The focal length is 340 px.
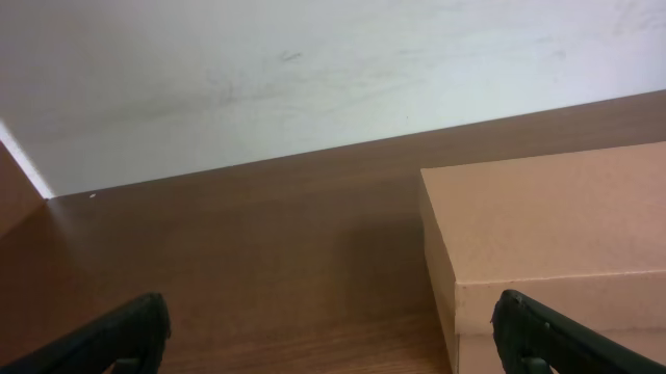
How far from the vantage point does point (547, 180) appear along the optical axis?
248mm

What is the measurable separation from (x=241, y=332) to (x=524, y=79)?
1.929 feet

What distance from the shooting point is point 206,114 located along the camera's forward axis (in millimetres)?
590

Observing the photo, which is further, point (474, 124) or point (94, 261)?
point (474, 124)

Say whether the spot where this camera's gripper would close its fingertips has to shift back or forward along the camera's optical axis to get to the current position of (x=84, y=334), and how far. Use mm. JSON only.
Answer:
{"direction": "back", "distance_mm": 28}

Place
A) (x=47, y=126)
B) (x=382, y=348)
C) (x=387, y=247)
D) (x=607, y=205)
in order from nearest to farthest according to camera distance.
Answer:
(x=607, y=205) < (x=382, y=348) < (x=387, y=247) < (x=47, y=126)

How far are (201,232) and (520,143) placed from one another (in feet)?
1.576

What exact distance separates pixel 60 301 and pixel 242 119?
36.3 cm

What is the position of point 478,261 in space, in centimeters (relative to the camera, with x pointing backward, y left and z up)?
(-19.1, -8.2, -4.2)

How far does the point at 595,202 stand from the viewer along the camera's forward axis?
21.8 centimetres

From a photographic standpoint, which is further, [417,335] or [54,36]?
[54,36]

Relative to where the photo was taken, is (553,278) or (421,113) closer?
(553,278)

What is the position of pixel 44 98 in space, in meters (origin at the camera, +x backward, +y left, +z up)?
(-0.566, 0.491, 0.152)

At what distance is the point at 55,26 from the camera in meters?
0.512

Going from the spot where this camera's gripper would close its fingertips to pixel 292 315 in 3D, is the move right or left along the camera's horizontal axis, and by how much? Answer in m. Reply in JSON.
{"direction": "left", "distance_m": 0.036}

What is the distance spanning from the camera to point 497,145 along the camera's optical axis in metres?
0.515

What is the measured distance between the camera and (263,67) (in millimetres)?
553

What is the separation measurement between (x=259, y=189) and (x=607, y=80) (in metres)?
0.623

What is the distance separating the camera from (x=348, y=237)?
1.267 feet

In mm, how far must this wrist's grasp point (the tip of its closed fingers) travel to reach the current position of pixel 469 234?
146

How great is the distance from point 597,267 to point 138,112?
0.652 m

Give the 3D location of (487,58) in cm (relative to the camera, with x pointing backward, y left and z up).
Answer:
(-55.7, -25.4, 21.5)

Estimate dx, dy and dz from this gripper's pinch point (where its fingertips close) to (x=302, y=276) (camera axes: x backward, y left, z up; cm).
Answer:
(-25.0, 3.2, -5.7)

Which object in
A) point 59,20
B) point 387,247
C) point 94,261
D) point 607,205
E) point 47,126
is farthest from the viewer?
point 47,126

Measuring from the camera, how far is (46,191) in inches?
25.34

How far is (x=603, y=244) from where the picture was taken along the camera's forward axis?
0.609 ft

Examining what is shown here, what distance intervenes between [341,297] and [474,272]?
155 mm
